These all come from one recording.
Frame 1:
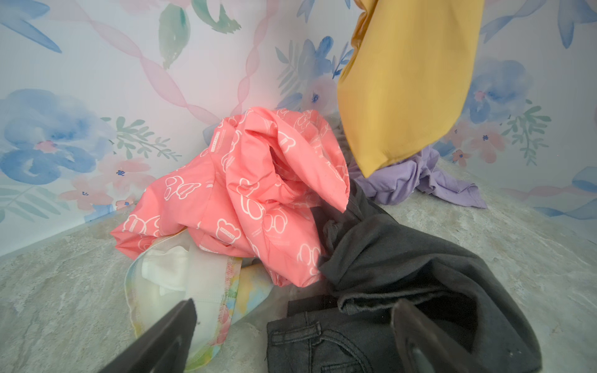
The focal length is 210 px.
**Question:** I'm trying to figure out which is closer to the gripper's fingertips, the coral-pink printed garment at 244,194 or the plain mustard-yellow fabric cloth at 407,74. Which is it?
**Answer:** The coral-pink printed garment.

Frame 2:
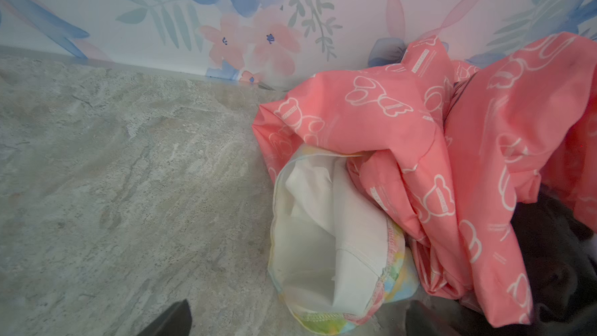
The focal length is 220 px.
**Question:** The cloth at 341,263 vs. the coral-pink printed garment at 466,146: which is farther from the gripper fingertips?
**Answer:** The coral-pink printed garment.

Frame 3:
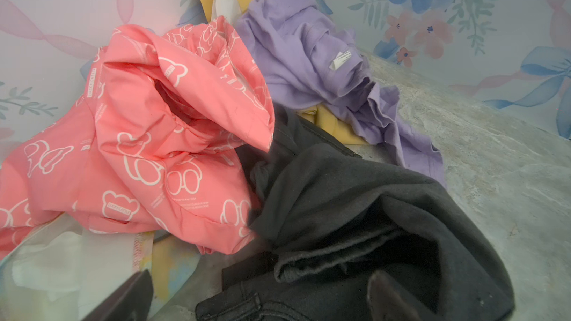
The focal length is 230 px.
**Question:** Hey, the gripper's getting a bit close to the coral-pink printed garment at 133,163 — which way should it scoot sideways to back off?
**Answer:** Right.

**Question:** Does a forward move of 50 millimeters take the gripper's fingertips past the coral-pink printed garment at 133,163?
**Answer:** No.

